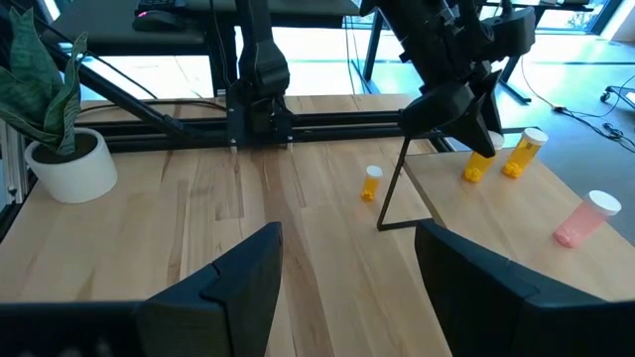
Which gripper side, left or right, should face the white cap at pixel (534, 135) for a sideways push, as the camera sees it? -> right
If this photo were rotated 180 degrees, which side would the white cap at pixel (534, 135) be on, right or left? -> left
If the photo is trimmed a little at a time from the top, which of the pink bottle at pixel (600, 206) or the white cap at pixel (534, 135) gets cut off first? -> the white cap
